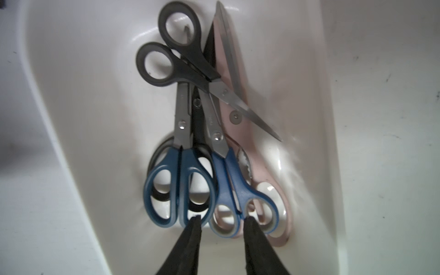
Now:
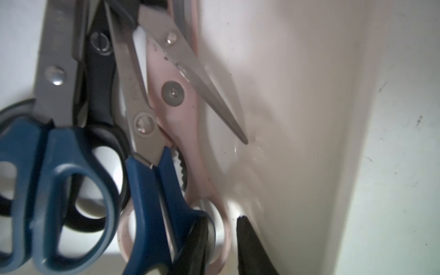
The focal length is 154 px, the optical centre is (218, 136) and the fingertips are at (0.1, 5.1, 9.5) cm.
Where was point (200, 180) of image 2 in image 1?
[260, 168]
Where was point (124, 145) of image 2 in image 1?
[211, 153]
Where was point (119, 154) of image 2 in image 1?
[209, 160]
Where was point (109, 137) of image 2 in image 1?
[204, 151]
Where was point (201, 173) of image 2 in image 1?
[260, 164]
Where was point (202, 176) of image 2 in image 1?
[261, 166]
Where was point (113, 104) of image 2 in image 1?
[204, 133]
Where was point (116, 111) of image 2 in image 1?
[206, 136]
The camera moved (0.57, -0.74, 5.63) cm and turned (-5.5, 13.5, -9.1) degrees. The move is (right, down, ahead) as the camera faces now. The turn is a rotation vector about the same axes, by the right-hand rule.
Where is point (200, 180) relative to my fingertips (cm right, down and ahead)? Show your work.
Same point in image 1: (260, 168)
Lens distortion: small
Corrected for the turn = (260, 168) rotated by (5.5, -13.5, 9.1) degrees = (218, 155)
Disparity in y = 155 - 180 = -25 px
Pixels from centre = 155 - 136 = 19 px
Depth = (focal length * move down - pixels from centre * move ahead) / disparity = (154 * (-0.74) - 19 * 5.63) / (-25) = (-113.96 - 106.97) / (-25) = -220.93 / (-25) = 8.8 cm
Right of the camera ~ -1.1 cm
Down from the camera ~ 2.3 cm
From the fingertips = (right, down, depth) - fingertips = (-1.1, 2.3, 8.8) - (0.1, 5.1, 9.5) = (-1.2, -2.8, -0.7) cm
Between the fingers? no
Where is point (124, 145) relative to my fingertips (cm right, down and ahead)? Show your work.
Same point in image 1: (211, 153)
Lens distortion: small
Corrected for the turn = (211, 153) rotated by (5.5, -13.5, 9.1) degrees = (172, 134)
Disparity in x = 172 - 124 = 48 px
Pixels from centre = 172 - 218 = -46 px
Depth = (focal length * move right - pixels from centre * move ahead) / disparity = (154 * 0.57 - (-46) * 5.63) / 48 = (87.78 - (-258.98)) / 48 = 346.76 / 48 = 7.2 cm
Right of the camera = (x - centre x) * depth / focal length = (124 - 218) * 7.2 / 154 = -4.4 cm
Down from the camera = (y - centre y) * depth / focal length = (145 - 136) * 7.2 / 154 = 0.4 cm
From the fingertips = (right, down, depth) - fingertips = (-4.4, 0.4, 7.2) - (0.1, 5.1, 9.5) = (-4.5, -4.7, -2.3) cm
Between the fingers? no
